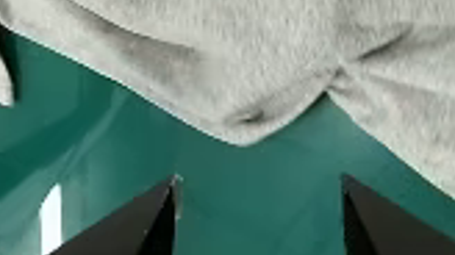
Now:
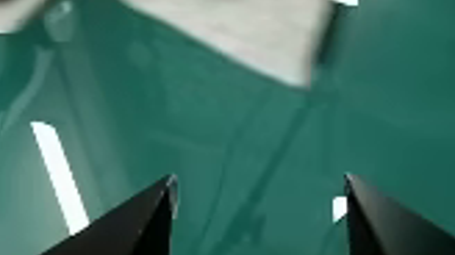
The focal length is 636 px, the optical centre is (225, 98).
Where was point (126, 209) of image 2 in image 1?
on the gripper
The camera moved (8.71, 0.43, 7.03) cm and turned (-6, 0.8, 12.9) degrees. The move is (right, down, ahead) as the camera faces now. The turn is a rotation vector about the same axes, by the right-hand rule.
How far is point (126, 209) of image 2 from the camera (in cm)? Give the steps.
Match in image 1: it moves with the camera, so can't triangulate
Depth by eye ≈ 14.3 cm
